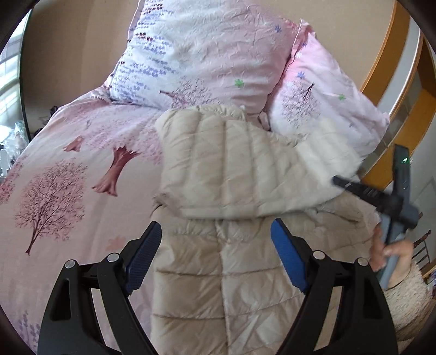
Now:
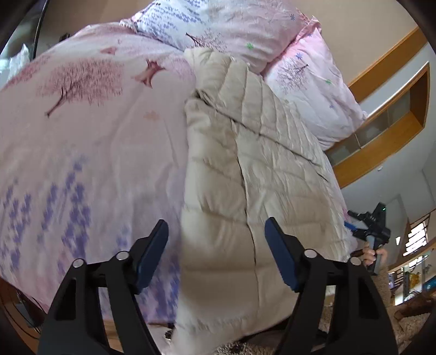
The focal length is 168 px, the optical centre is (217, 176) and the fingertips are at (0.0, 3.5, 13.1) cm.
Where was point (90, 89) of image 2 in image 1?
[54, 217]
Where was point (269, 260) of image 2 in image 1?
out of view
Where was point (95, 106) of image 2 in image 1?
[61, 241]
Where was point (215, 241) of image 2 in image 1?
out of view
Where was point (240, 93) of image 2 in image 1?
[217, 169]
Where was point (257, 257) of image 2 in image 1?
out of view
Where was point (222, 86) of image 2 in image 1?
[187, 172]
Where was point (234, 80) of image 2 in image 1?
[205, 152]
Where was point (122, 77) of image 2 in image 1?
[84, 189]
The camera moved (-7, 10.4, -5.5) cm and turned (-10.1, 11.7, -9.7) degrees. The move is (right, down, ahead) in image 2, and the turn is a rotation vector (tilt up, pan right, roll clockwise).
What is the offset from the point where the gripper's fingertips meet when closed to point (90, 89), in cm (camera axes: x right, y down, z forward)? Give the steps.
Same point in image 1: (54, 217)
Lens distortion: too large to triangulate
Estimated depth ≈ 14.5 cm
Right of the camera ≈ -16.3 cm
Down from the camera ≈ -11.1 cm
Offset = (right, down, depth) - fingertips = (-16.3, -11.1, 14.5) - (0.0, 3.5, 13.1) = (-16.3, -14.6, 1.4) cm
Is that point where the fingertips would close? no
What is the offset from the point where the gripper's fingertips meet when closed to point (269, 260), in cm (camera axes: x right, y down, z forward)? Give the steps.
Same point in image 1: out of view, so can't triangulate
Estimated depth ≈ 15.4 cm
Right of the camera ≈ 5.4 cm
Down from the camera ≈ 8.8 cm
Offset = (right, down, depth) - fingertips = (5.4, 8.8, 15.4) - (0.0, 3.5, 13.1) = (5.4, 5.3, 2.3) cm
Is that point where the fingertips would close? no
